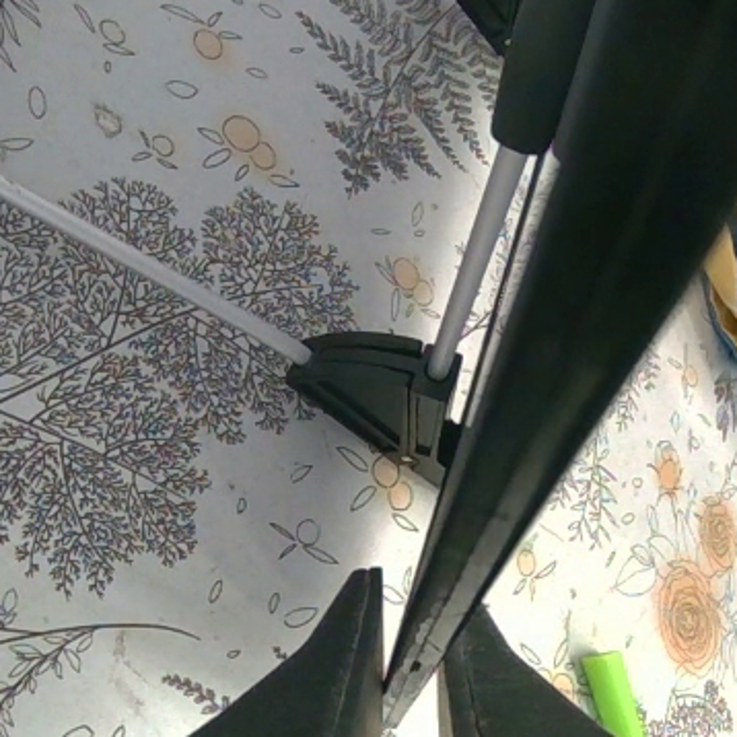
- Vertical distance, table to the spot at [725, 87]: 6.6 in
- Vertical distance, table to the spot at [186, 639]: 0.0 in
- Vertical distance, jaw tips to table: 2.7 in
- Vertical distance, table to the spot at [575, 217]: 6.2 in
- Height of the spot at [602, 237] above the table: 6.3 in
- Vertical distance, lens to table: 7.2 in
